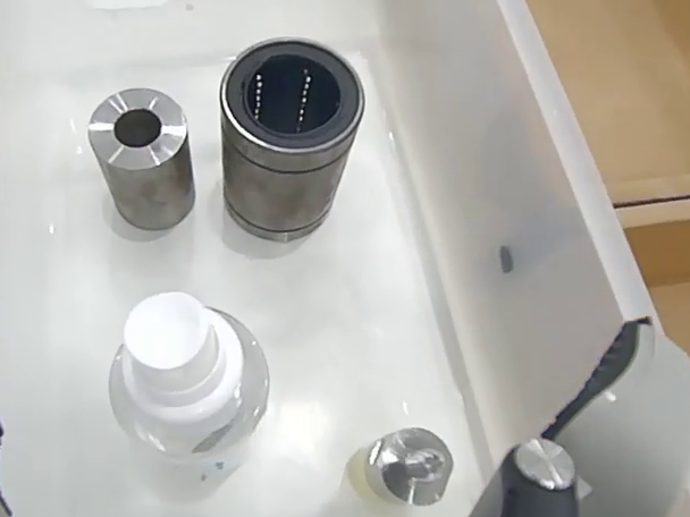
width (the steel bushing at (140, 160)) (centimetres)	3.5
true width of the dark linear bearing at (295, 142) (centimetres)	4.7
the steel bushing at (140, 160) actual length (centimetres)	6.1
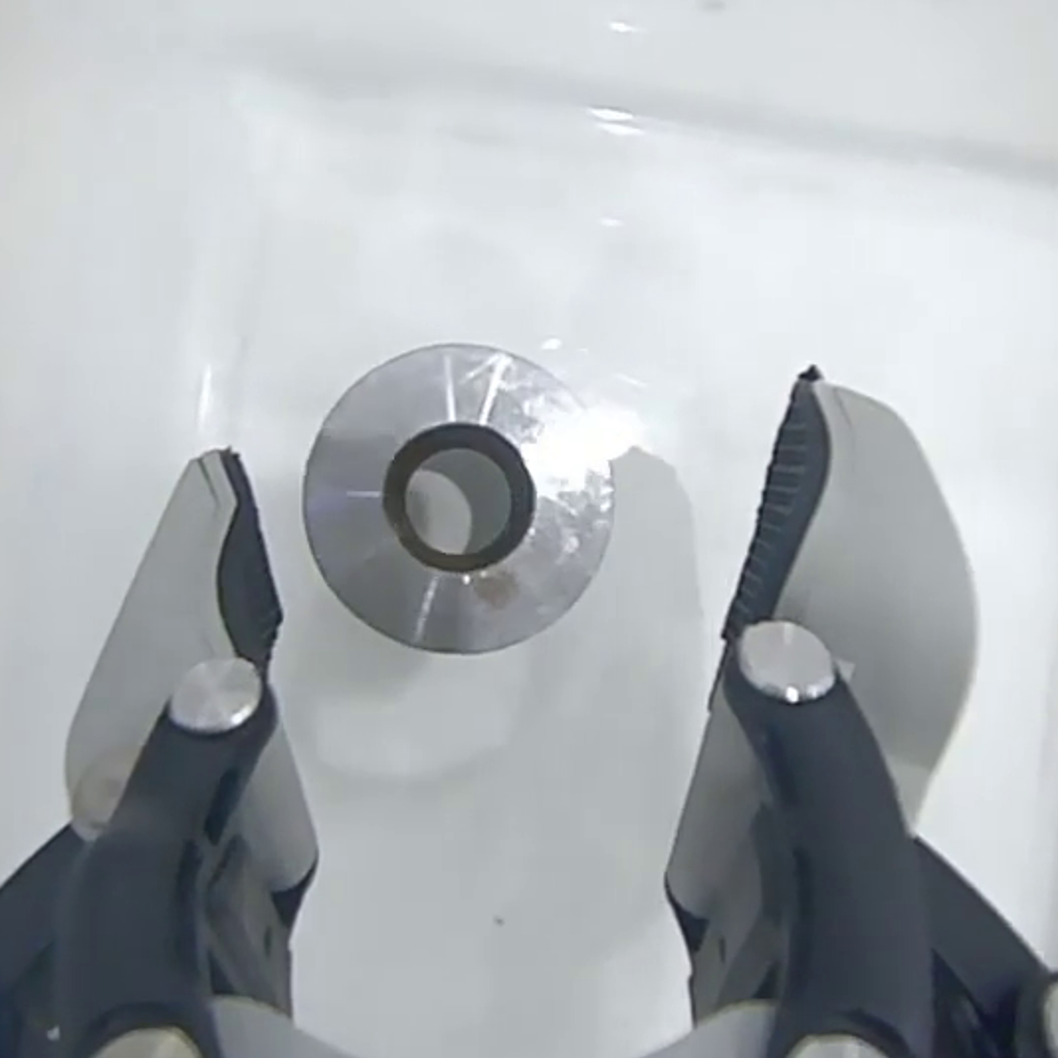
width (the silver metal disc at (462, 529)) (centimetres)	3.8
